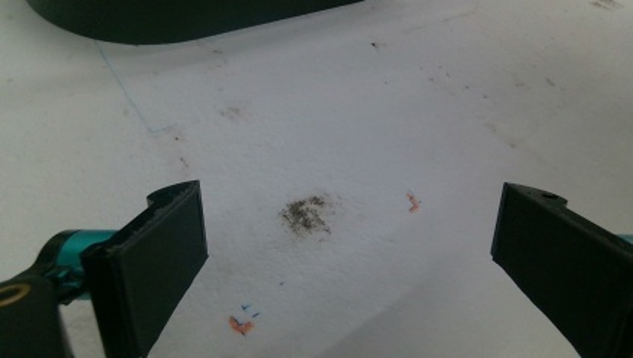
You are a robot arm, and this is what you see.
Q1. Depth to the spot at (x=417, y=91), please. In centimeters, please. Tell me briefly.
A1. The depth is 22.3 cm.

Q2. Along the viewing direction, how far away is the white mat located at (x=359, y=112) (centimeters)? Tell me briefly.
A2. It's about 20.0 cm away.

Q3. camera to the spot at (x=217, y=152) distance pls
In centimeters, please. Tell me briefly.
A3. Estimated at 16.5 cm.

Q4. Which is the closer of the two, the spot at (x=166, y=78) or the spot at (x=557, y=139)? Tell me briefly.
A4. The spot at (x=166, y=78) is nearer.

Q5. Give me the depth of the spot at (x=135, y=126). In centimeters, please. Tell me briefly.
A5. Estimated at 16.6 cm.

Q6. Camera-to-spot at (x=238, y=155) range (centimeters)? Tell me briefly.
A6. The spot at (x=238, y=155) sits about 16.6 cm away.

